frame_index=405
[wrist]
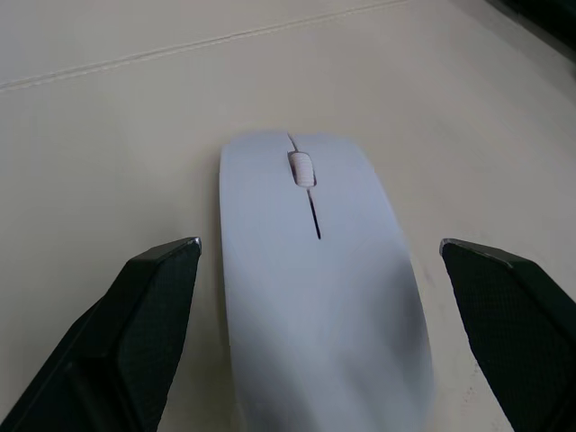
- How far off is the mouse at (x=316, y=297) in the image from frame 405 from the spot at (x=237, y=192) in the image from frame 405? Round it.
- About 0.04 m.
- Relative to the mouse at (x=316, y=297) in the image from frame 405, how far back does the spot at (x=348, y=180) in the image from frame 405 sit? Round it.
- About 0.03 m.
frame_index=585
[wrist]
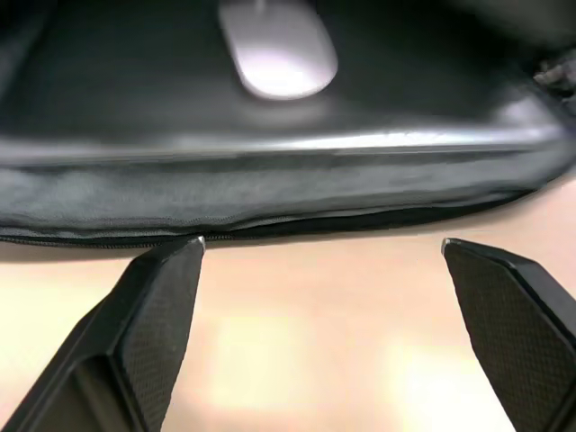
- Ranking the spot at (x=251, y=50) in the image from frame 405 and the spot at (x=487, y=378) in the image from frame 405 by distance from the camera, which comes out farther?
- The spot at (x=251, y=50) in the image from frame 405.
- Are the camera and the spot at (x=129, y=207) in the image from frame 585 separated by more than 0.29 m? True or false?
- False.
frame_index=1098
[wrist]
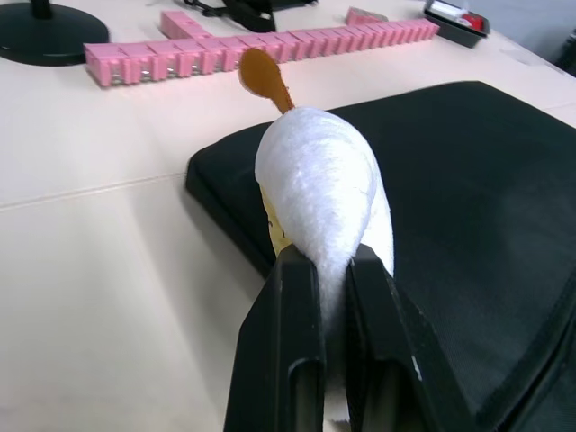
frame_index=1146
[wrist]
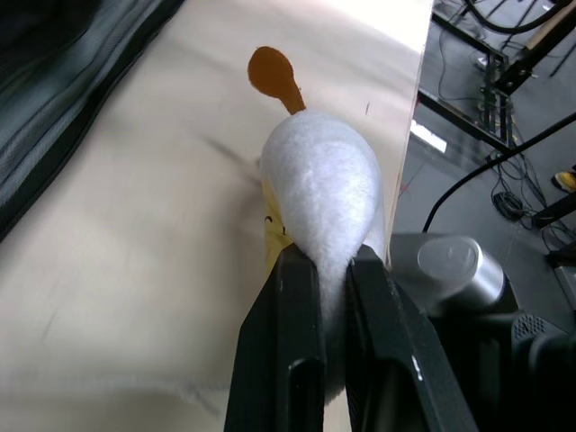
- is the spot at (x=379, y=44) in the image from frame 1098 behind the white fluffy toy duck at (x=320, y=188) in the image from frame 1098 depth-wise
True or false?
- True.
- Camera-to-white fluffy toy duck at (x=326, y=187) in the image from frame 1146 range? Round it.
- About 0.08 m.
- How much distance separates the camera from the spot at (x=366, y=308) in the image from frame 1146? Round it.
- About 0.06 m.
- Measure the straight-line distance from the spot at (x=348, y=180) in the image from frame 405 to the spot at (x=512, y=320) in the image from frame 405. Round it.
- About 0.07 m.
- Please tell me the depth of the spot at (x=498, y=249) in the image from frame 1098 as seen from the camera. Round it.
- About 0.19 m.
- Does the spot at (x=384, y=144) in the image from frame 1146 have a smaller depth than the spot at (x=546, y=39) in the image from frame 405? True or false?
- True.
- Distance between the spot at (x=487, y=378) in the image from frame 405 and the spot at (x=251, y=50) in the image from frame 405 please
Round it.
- About 0.18 m.
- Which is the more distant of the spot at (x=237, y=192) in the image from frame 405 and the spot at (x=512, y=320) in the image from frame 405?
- The spot at (x=237, y=192) in the image from frame 405.
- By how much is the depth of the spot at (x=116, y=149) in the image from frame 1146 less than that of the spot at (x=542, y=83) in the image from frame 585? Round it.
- 0.06 m.
